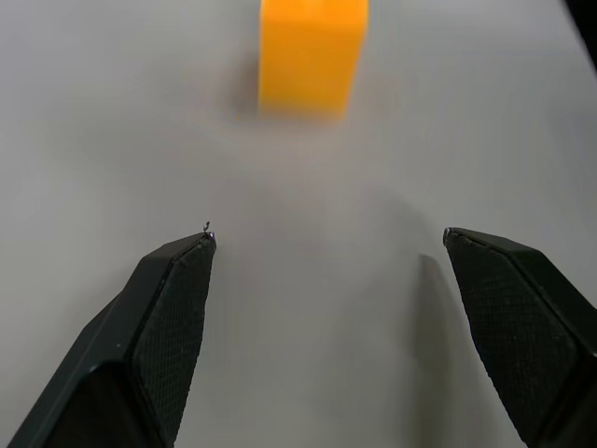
the camera and the surface at (444,287) more than 200 millimeters apart? (Y/N)
N

Give the depth of the surface at (241,132) relative to the camera.
The surface at (241,132) sits about 118 millimeters away.

How far is the surface at (142,273) to the surface at (552,420)?
About 77 millimeters.

